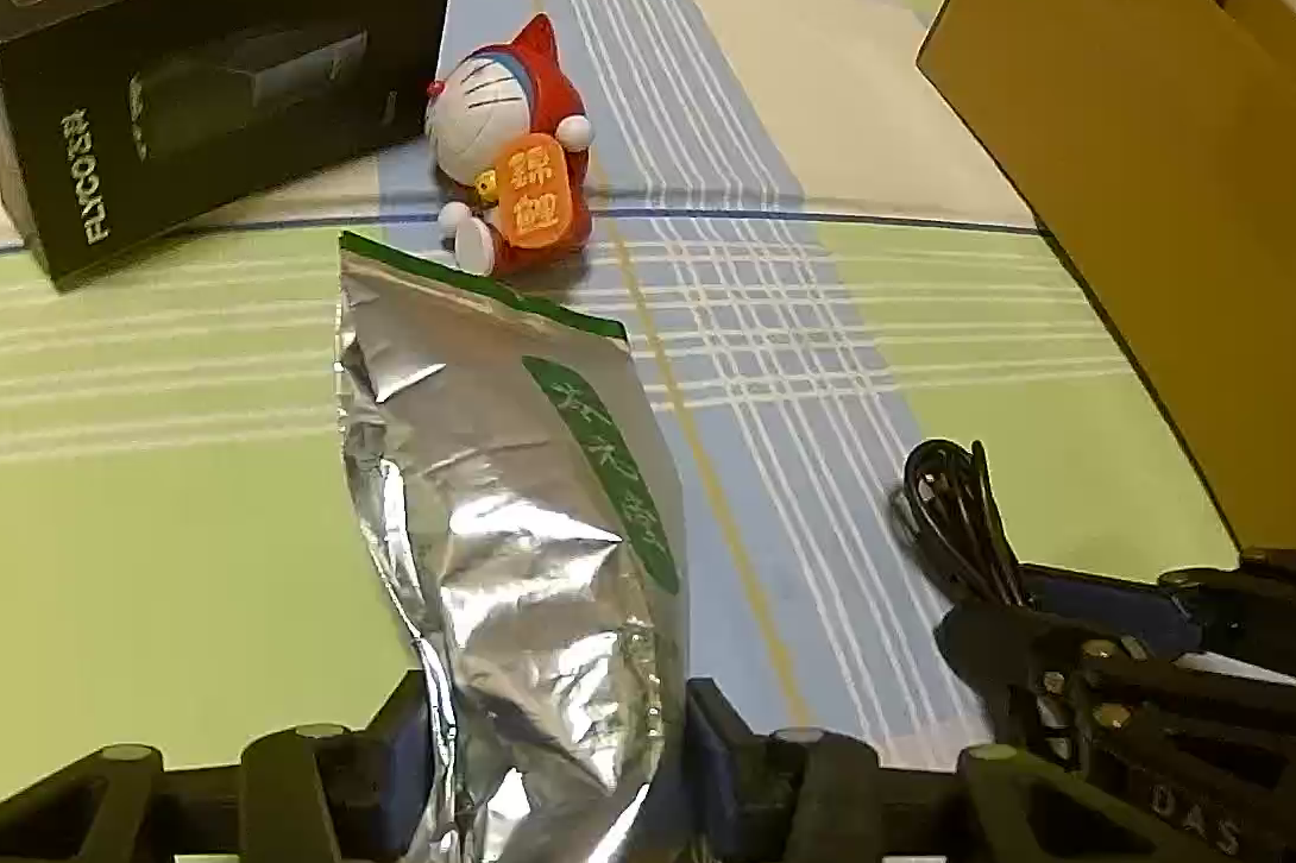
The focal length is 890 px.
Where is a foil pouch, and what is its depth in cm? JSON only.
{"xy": [505, 453], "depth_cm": 15.3}
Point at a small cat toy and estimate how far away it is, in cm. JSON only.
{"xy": [505, 120], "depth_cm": 22.6}
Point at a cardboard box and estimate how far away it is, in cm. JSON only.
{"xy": [1094, 41], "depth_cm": 27.4}
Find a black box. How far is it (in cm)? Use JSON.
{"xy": [169, 67], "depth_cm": 18.4}
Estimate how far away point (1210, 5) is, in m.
0.22
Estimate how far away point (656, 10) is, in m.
0.35
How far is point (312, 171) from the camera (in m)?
0.25
